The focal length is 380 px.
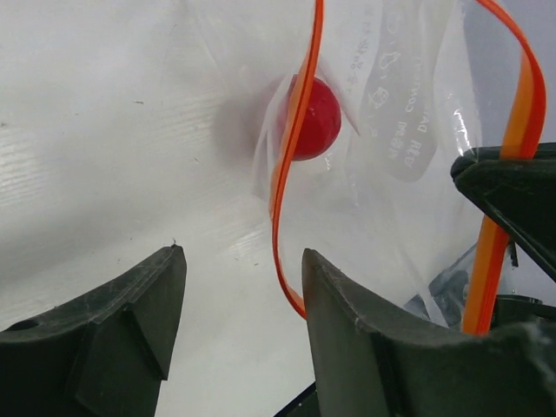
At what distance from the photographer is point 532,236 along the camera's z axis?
0.507 ft

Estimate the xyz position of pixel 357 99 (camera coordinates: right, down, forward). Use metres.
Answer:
(0.093, -0.129, 0.454)

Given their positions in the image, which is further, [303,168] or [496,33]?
[496,33]

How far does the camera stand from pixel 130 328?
89 mm

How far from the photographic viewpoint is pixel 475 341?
0.039m

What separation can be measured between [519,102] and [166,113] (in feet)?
0.776

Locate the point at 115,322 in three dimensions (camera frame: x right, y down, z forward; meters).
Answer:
(-0.036, 0.025, 0.080)

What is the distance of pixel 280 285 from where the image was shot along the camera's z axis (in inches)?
14.37

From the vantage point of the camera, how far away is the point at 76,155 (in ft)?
0.814

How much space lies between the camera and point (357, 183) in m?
0.450

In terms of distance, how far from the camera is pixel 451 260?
59.7 centimetres

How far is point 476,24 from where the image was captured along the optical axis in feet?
2.127

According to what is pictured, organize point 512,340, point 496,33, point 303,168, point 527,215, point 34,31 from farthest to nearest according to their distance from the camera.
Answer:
point 496,33, point 303,168, point 34,31, point 527,215, point 512,340

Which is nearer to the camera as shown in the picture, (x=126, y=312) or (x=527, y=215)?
(x=126, y=312)

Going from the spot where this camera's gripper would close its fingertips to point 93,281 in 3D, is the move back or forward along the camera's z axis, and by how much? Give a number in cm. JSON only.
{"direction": "forward", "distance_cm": 10.4}

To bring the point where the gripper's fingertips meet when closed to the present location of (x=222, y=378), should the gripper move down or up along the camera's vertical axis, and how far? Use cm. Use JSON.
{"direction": "down", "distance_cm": 12.8}

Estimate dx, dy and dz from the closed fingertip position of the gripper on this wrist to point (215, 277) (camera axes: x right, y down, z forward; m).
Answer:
(-0.039, 0.041, 0.170)

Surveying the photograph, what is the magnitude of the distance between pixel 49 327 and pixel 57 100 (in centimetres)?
22.3

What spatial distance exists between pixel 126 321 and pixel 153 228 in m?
0.206

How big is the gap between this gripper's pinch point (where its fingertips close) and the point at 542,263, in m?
0.122

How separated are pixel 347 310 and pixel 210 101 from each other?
272mm

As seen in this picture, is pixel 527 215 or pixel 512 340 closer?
pixel 512 340

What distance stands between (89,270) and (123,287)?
18.0 cm

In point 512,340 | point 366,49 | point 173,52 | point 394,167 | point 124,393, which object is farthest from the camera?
point 394,167

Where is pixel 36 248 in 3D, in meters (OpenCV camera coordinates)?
(-0.155, 0.026, 0.230)

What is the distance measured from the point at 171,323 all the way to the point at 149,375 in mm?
26

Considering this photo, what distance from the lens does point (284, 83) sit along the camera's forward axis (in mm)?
378
